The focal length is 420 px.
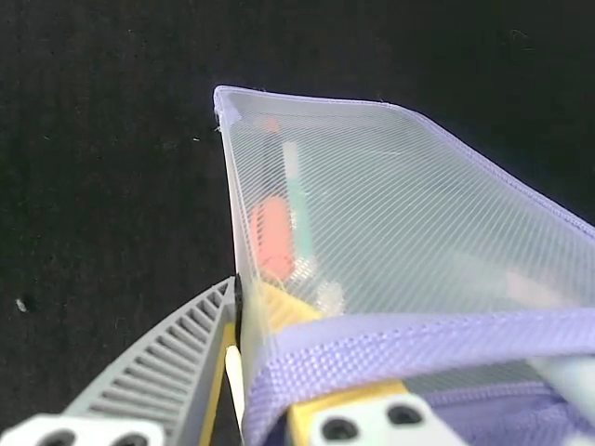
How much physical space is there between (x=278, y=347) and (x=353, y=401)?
1.9 cm

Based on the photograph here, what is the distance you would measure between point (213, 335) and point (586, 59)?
1.023 ft

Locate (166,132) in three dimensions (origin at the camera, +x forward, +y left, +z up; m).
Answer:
(0.258, 0.073, 0.052)

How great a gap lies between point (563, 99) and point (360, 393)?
0.284 metres

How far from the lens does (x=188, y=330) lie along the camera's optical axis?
10.7 centimetres

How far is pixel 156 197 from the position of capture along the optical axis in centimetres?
25.9

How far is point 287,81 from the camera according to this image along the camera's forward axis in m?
0.265

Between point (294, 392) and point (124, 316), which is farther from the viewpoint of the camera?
point (124, 316)

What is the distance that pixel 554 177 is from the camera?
282 mm

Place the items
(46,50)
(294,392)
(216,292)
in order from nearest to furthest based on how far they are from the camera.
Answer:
1. (294,392)
2. (216,292)
3. (46,50)

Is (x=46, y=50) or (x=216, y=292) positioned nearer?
(x=216, y=292)

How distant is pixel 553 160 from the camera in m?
0.281

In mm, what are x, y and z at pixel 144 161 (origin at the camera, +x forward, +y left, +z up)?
(257, 87, 34)

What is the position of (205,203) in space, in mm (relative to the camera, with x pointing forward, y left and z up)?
(262, 51, 9)

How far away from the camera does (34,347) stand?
25.3 centimetres

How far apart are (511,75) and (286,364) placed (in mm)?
270

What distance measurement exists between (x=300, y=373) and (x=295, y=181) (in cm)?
14.9

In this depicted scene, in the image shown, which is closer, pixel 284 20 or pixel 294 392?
pixel 294 392

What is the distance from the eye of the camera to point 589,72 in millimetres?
282

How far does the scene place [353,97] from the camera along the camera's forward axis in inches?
10.60

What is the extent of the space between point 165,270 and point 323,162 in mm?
117

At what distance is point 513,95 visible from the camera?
27.8 centimetres

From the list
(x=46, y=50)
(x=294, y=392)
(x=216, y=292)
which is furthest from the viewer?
(x=46, y=50)
